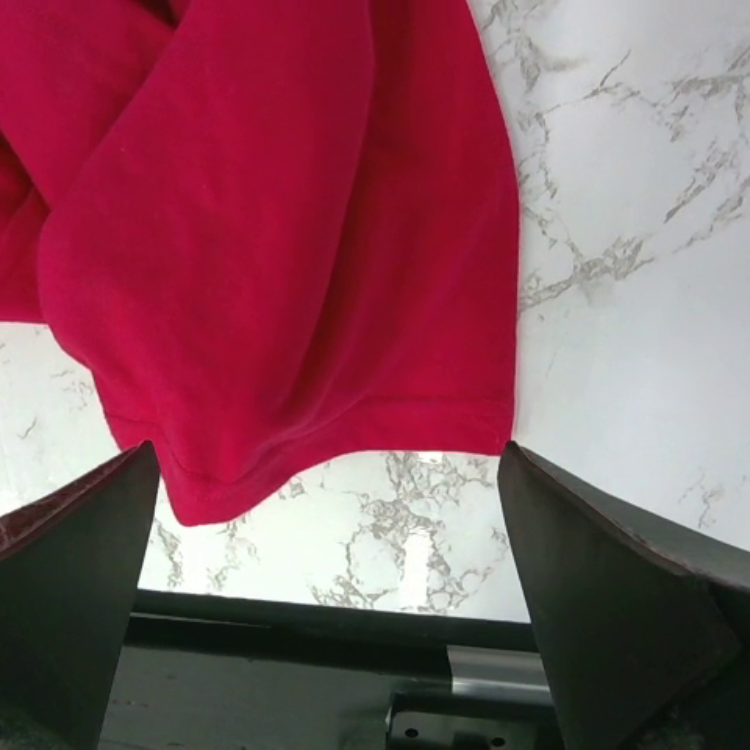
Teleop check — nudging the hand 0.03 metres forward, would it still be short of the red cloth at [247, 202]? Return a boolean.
True

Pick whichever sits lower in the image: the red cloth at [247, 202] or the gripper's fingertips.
The gripper's fingertips

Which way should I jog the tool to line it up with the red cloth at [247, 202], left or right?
Left

